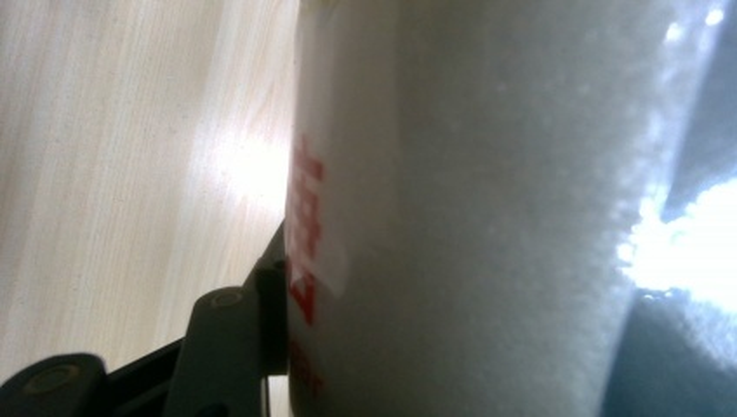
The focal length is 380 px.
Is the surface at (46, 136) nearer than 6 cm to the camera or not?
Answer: no
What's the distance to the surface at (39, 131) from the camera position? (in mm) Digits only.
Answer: 139
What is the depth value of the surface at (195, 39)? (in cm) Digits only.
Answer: 20.4
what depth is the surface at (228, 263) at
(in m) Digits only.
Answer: 0.278
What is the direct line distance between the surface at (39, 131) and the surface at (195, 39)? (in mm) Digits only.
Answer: 95
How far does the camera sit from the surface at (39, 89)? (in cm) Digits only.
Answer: 13.6
